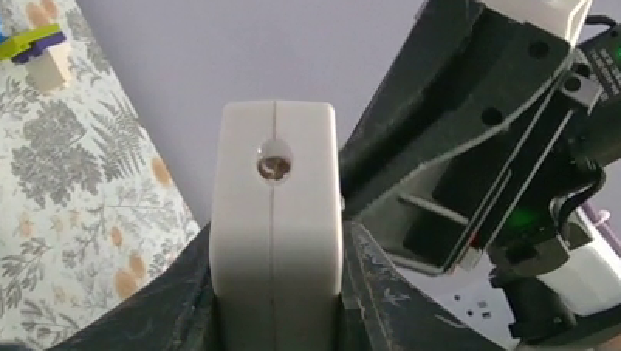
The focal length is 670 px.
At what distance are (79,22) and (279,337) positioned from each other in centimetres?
77.0

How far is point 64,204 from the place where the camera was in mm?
620

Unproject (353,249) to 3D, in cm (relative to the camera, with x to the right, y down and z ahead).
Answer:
(0.8, 1.3, 12.2)

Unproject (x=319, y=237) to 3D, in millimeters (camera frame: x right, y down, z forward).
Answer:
(1, 9, 100)

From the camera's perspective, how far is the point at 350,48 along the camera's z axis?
0.831 m

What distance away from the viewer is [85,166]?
0.682 metres

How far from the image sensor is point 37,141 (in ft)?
2.031

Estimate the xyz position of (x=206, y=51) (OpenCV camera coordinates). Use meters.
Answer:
(-0.133, -0.159, 0.846)

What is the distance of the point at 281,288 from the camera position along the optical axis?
102mm

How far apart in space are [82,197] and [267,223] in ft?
1.957

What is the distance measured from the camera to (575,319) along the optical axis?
57.0 centimetres

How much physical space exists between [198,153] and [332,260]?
80.5cm

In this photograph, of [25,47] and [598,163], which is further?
[25,47]

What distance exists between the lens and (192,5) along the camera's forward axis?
82.8cm

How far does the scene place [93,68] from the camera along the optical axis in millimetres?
783

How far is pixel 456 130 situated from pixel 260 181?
0.457 feet

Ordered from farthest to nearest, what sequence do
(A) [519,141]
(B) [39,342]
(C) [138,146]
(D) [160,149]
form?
(D) [160,149]
(C) [138,146]
(B) [39,342]
(A) [519,141]

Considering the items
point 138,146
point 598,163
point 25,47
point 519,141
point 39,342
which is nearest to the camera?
point 519,141

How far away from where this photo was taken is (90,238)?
638 mm

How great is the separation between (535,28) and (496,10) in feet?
0.105

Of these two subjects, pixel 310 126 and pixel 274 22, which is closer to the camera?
pixel 310 126

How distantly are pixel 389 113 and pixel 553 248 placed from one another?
196 millimetres

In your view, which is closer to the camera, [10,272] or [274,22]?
[10,272]
